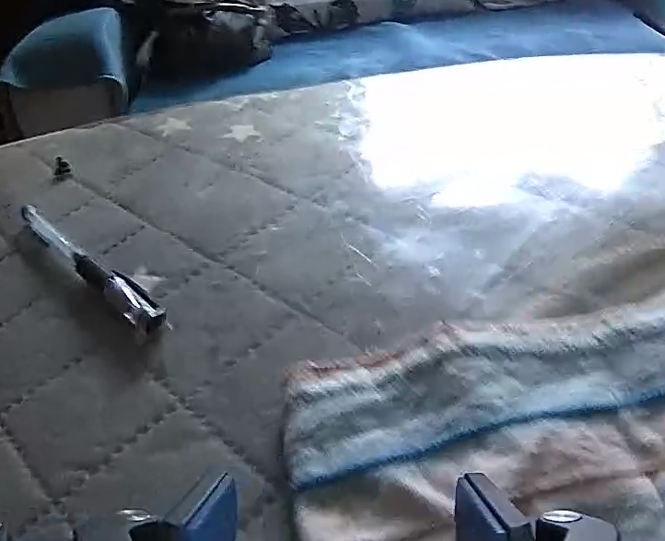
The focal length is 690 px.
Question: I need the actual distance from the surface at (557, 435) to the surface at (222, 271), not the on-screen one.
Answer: 0.150 m

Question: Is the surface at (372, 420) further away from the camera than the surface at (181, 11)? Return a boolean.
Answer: false

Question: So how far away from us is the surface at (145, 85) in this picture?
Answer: 1.306 m

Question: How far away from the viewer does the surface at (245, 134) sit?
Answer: 0.371 m

